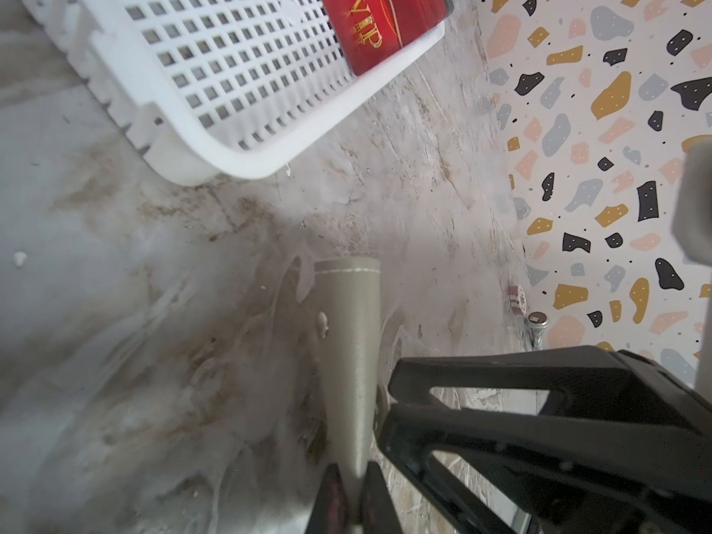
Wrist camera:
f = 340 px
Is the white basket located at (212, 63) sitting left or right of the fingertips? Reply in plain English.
In the photo, the white basket located at (212, 63) is found to the left of the gripper.
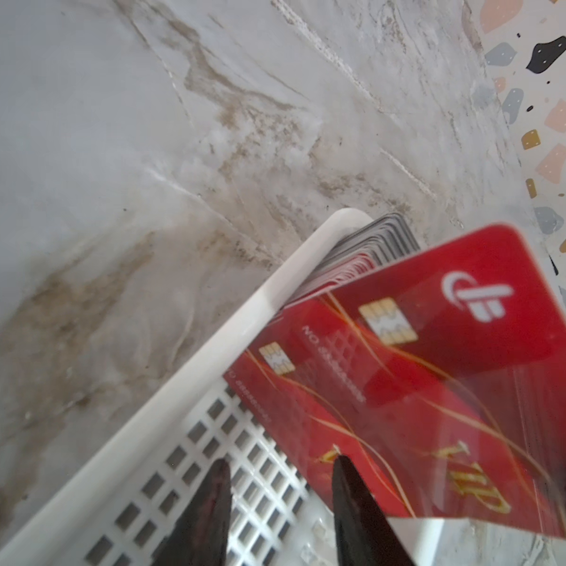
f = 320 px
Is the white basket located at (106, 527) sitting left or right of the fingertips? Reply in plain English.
In the photo, the white basket located at (106, 527) is found to the left of the gripper.
